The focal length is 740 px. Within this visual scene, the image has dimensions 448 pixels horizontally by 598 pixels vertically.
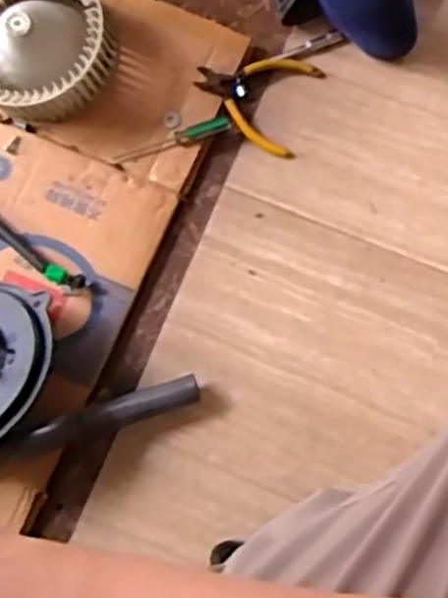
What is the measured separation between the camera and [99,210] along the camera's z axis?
2.359ft

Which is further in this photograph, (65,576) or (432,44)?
(432,44)

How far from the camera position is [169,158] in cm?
71.1

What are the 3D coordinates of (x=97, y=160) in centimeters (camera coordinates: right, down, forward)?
(-12.0, -13.4, 72.0)

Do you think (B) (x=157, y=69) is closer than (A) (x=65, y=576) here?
No

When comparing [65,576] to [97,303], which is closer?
[65,576]

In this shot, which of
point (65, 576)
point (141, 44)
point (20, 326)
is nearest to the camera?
point (65, 576)

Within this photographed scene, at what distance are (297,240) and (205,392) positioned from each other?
166 millimetres

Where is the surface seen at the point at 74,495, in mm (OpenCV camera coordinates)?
(-134, 176, 720)

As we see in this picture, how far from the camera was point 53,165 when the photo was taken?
0.726m

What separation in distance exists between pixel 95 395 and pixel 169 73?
315 mm

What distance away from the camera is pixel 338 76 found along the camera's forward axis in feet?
2.361

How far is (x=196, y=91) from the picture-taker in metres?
0.715

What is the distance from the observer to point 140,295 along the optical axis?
2.360ft

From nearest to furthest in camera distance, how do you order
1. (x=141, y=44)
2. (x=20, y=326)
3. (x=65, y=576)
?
(x=65, y=576) < (x=20, y=326) < (x=141, y=44)

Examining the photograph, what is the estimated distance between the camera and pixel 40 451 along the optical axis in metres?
0.702

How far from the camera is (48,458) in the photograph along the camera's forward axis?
708 millimetres

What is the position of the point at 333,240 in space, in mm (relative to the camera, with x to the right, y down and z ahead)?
(105, -57, 704)

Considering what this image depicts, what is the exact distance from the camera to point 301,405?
2.287ft

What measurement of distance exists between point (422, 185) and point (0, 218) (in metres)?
0.404

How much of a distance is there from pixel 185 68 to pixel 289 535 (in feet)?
1.762

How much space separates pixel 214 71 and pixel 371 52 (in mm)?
156

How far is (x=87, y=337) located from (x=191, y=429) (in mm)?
127
